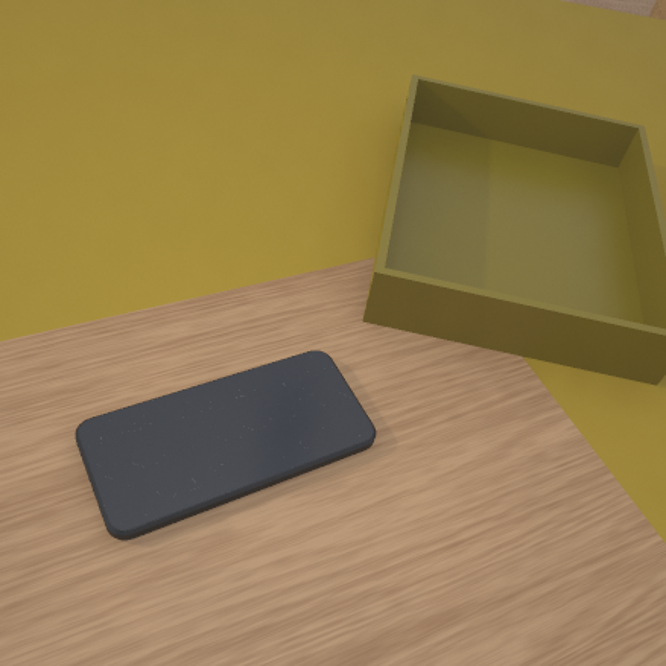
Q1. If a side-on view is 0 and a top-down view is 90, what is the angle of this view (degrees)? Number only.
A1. 48

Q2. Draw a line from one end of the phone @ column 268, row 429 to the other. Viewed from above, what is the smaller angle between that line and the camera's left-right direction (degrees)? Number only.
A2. 27

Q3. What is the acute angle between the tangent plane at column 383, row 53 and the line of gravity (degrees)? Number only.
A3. 90

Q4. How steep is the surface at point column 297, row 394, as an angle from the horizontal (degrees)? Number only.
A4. 0

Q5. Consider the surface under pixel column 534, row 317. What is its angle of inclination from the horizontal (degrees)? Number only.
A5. 90

